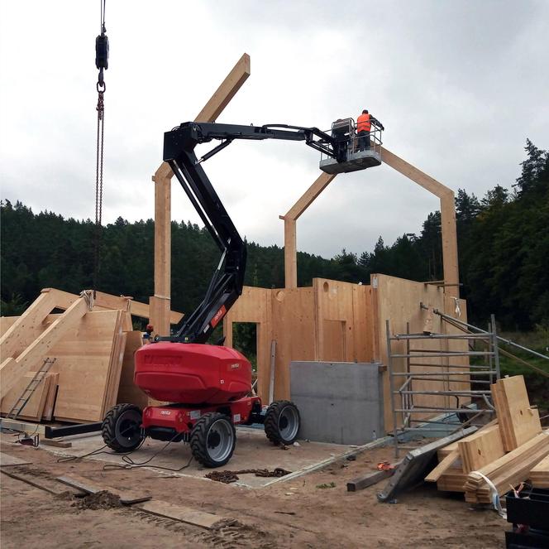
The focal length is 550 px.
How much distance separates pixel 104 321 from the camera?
37.4 ft

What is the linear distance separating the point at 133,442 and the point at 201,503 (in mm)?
3202

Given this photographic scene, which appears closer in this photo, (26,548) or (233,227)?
(26,548)

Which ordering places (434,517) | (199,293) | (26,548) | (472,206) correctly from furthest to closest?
(472,206) → (199,293) → (434,517) → (26,548)

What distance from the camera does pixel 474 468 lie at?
5641 millimetres

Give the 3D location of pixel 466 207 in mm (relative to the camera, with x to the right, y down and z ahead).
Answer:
(24507, -8538, 70000)

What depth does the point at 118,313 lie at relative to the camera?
1122 cm

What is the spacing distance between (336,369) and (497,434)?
3.25 meters

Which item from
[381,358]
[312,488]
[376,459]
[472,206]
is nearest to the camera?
[312,488]

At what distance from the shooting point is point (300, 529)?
4.86m

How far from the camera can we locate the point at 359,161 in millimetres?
11750

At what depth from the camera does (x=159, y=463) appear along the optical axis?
770 cm

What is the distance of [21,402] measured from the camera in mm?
11953

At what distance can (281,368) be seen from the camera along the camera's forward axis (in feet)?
39.7

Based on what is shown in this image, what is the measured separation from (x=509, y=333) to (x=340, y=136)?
113 ft

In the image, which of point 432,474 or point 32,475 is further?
point 32,475

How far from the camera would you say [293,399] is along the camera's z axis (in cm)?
963

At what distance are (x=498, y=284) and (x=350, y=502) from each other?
43900mm

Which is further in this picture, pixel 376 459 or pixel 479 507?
pixel 376 459

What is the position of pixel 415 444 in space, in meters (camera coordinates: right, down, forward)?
(2.21, 2.65, 8.59)

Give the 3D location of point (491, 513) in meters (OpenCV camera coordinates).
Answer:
(2.07, 2.28, 5.24)

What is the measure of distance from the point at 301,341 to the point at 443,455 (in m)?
5.77

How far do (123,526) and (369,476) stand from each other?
289cm
